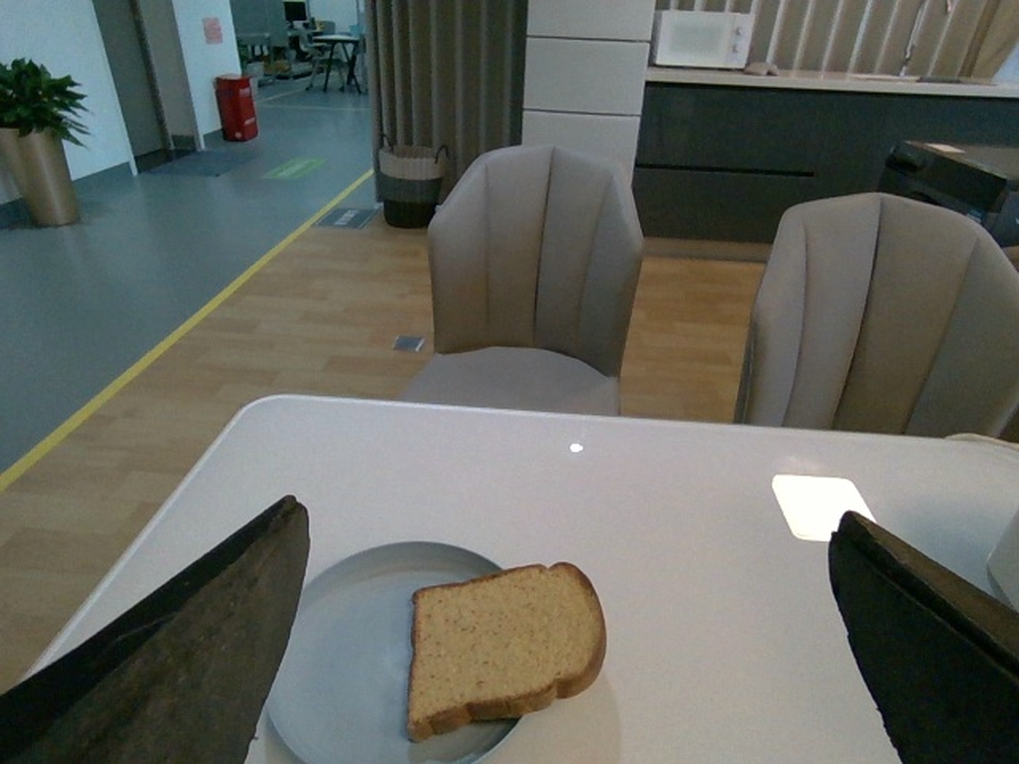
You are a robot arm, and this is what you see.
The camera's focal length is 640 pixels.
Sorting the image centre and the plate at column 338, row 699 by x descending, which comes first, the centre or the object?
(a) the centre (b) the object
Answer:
(a)
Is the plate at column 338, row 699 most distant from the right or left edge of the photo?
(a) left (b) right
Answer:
(b)
